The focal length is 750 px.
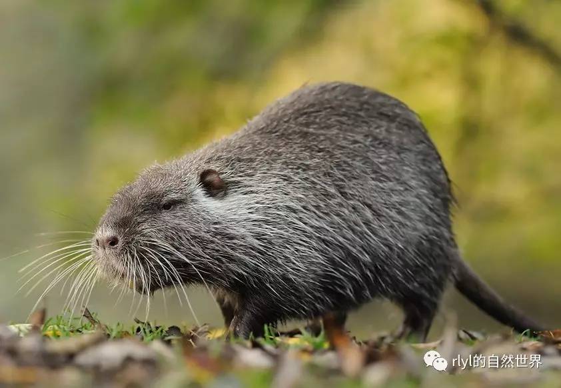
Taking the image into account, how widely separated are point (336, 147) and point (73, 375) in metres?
2.70

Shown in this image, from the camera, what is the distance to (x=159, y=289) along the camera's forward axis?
448cm

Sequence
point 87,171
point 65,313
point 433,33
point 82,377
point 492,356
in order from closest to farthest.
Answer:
1. point 82,377
2. point 492,356
3. point 65,313
4. point 433,33
5. point 87,171

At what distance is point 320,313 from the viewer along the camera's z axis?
15.4 feet

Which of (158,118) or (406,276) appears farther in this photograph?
(158,118)

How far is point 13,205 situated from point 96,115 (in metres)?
2.98

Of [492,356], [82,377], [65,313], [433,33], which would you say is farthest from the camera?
[433,33]

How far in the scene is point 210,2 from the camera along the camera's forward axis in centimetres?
817

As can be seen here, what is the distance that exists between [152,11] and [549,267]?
18.6 ft

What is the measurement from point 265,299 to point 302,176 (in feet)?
2.81

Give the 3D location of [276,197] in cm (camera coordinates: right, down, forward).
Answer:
(-2, 2, 474)

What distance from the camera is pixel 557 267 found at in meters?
9.48

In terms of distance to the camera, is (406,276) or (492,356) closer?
(492,356)

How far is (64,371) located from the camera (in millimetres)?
2812

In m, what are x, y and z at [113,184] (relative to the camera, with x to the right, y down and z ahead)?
(-1.89, -0.11, 8.52)

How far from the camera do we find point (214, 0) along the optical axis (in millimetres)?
8188

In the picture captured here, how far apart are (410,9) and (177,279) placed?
5127mm

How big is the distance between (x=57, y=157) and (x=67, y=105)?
92 cm

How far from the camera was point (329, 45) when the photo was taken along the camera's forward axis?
27.9 ft

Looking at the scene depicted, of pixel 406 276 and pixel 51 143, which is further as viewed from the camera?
pixel 51 143

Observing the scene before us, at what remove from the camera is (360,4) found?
7914 millimetres

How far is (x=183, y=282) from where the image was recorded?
14.7ft

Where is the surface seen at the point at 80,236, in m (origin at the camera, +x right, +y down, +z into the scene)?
(-2.71, 0.58, 10.23)
